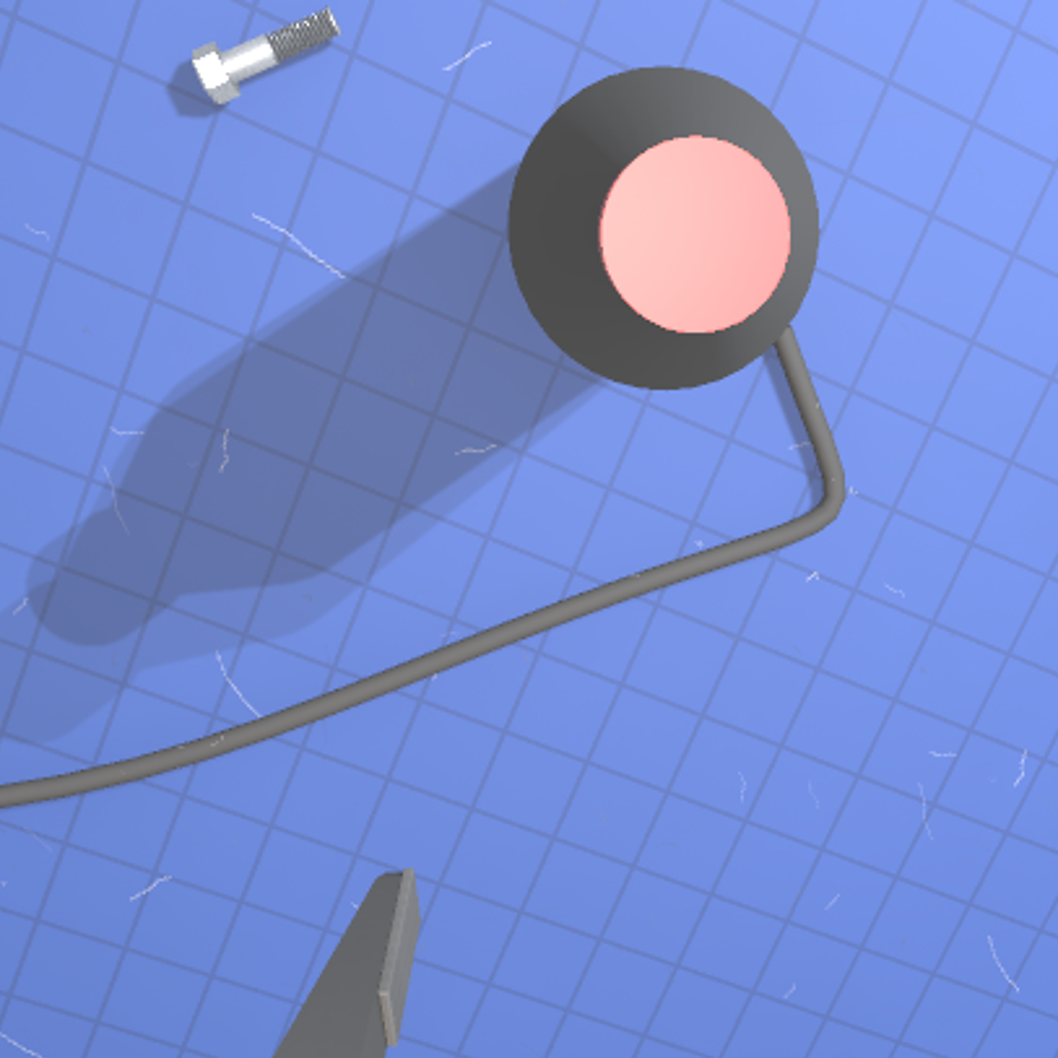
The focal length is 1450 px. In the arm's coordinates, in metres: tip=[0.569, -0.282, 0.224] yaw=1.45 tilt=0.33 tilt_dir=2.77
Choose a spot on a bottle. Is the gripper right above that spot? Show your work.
Bottle: pixel (664, 227)
Where the gripper would land: (612, 440)
Error right in the picture ≈ 0.000 m
Error up in the picture ≈ 0.060 m
Picture right, in the arm's axes = (cos(yaw), sin(yaw)) = (cos(1.45), sin(1.45)) = (0.121, 0.993)
Picture up, in the arm's axes = (-sin(yaw), cos(yaw)) = (-0.993, 0.121)
Move = error right × picture right + error up × picture up = 0.000 × (0.121, 0.993) + 0.060 × (-0.993, 0.121) = (-0.060, 0.007) m
New position = tip + move = (0.569, -0.282) + (-0.060, 0.007) = (0.509, -0.275) m
Distance to move = √((-0.060)² + 0.007²) = 0.060 m
Lined up (within 0.02 m)? 0.060 ≥ 0.02, so no
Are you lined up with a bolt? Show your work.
Bolt: pixel (258, 53)
Where the gripper would land: (612, 440)
Error right in the picture ≈ -0.091 m
Error up in the picture ≈ 0.103 m
Picture right, in the arm's axes = (cos(yaw), sin(yaw)) = (cos(1.45), sin(1.45)) = (0.121, 0.993)
Picture up, in the arm's axes = (-sin(yaw), cos(yaw)) = (-0.993, 0.121)
Move = error right × picture right + error up × picture up = -0.091 × (0.121, 0.993) + 0.103 × (-0.993, 0.121) = (-0.113, -0.078) m
New position = tip + move = (0.569, -0.282) + (-0.113, -0.078) = (0.456, -0.360) m
Distance to move = √((-0.113)² + (-0.078)²) = 0.137 m
Lined up (within 0.02 m)? 0.137 ≥ 0.02, so no
